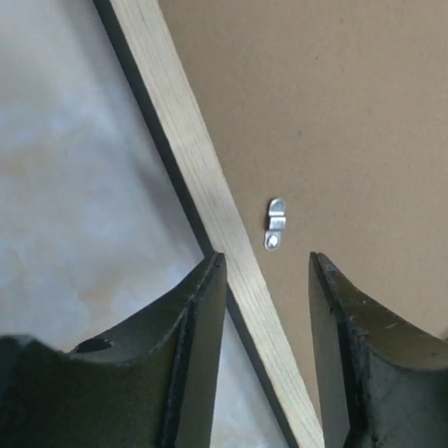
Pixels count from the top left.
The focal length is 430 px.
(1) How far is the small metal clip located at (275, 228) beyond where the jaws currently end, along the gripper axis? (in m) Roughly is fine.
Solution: 0.04 m.
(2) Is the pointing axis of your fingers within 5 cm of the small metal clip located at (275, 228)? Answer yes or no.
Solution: Yes.
